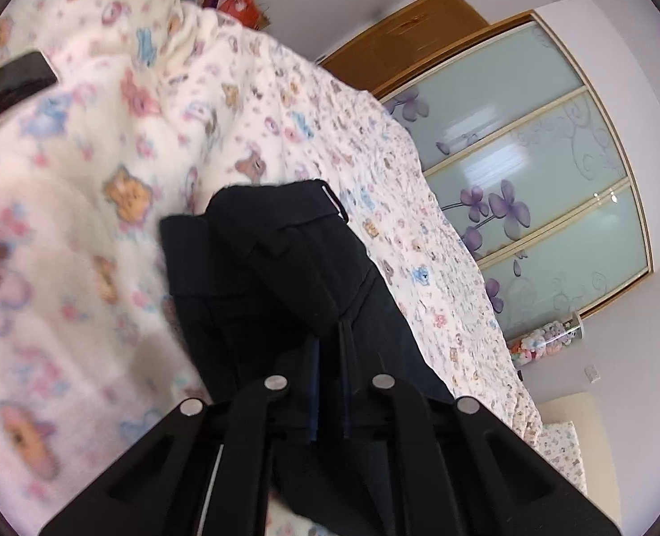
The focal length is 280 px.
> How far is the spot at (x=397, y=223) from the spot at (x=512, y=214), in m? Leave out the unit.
1.865
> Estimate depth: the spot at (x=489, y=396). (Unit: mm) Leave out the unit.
660
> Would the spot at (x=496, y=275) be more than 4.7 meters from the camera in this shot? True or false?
False
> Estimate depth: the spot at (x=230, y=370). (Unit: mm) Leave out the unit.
132
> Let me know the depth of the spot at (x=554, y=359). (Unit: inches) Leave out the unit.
61.8
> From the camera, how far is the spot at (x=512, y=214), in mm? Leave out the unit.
1795
